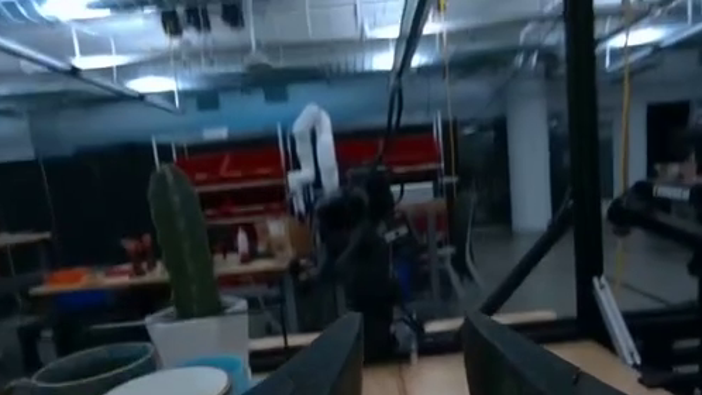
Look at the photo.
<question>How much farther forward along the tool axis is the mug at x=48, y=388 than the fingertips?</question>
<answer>That'd be 223 mm.</answer>
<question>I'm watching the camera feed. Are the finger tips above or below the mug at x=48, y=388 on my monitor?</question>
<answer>The finger tips appear above the mug at x=48, y=388 in the photo.</answer>
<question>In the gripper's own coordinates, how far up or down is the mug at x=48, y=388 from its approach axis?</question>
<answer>It's 178 mm down.</answer>
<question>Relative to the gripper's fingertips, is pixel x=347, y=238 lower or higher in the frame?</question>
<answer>Pixel x=347, y=238 is higher in the frame.</answer>
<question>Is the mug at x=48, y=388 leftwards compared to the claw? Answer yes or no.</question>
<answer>yes</answer>
